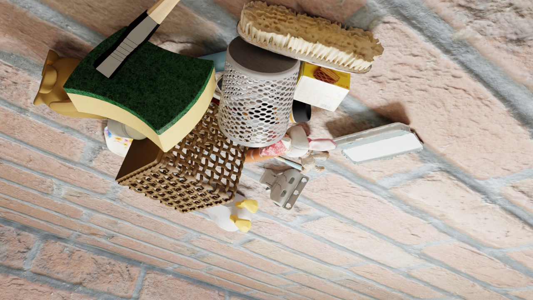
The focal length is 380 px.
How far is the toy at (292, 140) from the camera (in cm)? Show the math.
Edge pixels: (258, 156), (331, 139)
Real size across the view ≈ 18.6 cm
Apparent size = √((331 − 258)² + (156 − 139)²) = 75 px
Distance from the camera = focal length × real size ÷ apparent size = 380 × 18.6 ÷ 75 = 94.2 cm
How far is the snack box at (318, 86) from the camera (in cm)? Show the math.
Edge pixels: (298, 79), (348, 92)
Real size across the view ≈ 11.2 cm
Apparent size = √((348 − 298)² + (92 − 79)²) = 52 px
Distance from the camera = focal length × real size ÷ apparent size = 380 × 11.2 ÷ 52 = 81.8 cm
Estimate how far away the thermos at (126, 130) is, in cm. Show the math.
Edge pixels: (107, 122), (146, 137)
Real size across the view ≈ 11.1 cm
Apparent size = √((146 − 107)² + (137 − 122)²) = 42 px
Distance from the camera = focal length × real size ÷ apparent size = 380 × 11.1 ÷ 42 = 100.4 cm
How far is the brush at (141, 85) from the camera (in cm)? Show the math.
Edge pixels: (83, 58), (204, 114)
Real size across the view ≈ 27.1 cm
Apparent size = √((204 − 83)² + (114 − 58)²) = 133 px
Distance from the camera = focal length × real size ÷ apparent size = 380 × 27.1 ÷ 133 = 77.4 cm
